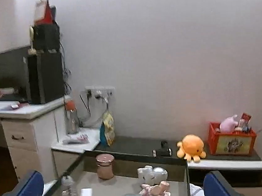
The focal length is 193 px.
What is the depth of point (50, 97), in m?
1.31
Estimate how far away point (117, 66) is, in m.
1.38
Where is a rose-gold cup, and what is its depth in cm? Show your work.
Pixel: (105, 166)
Opposite edges: (105, 153), (105, 180)
Span in the image = 180 − 153 = 27 px
Physical span ≈ 6.8 cm
Distance = focal length × physical span ÷ span in the image = 193 × 6.8 ÷ 27 = 48.6 cm
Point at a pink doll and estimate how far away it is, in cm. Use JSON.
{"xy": [155, 190], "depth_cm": 29.7}
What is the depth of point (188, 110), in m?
1.33
